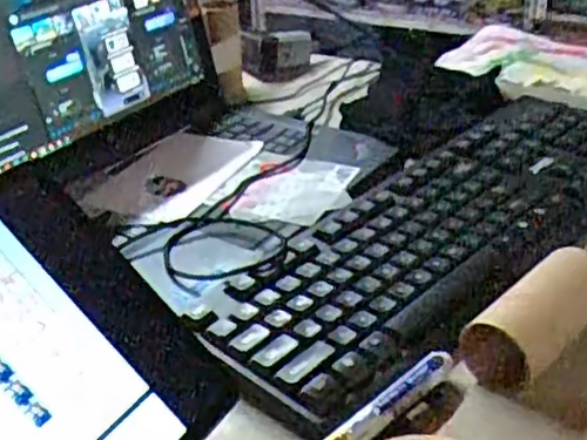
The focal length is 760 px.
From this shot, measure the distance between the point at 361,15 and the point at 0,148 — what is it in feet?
7.383

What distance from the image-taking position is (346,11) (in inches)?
105.40

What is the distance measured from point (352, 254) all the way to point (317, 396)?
12.8 cm

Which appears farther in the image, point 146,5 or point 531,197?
point 146,5

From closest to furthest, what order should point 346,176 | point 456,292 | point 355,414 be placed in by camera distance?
point 355,414, point 456,292, point 346,176

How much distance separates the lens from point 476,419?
0.418 metres

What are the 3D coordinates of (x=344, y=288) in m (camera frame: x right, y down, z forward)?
(0.032, 0.043, 0.482)

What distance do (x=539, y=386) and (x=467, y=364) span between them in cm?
3.9

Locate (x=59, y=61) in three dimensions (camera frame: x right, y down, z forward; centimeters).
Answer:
(-19.3, -13.1, 61.5)

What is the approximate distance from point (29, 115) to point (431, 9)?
7.470ft

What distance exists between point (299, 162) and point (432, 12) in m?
2.221

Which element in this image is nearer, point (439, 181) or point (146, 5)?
point (439, 181)

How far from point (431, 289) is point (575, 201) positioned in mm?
167

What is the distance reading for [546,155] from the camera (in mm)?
627

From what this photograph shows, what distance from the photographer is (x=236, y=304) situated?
469mm

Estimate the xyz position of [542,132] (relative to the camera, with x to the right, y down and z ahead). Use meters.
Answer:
(0.209, -0.074, 0.649)

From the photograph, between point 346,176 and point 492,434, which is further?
point 346,176

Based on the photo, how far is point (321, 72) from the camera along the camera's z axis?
85.4 cm

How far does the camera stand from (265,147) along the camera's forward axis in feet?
2.269

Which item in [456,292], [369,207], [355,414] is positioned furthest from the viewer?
[369,207]

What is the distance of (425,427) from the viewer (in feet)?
1.331

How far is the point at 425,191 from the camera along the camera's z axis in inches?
22.68

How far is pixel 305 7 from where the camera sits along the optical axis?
2679 millimetres
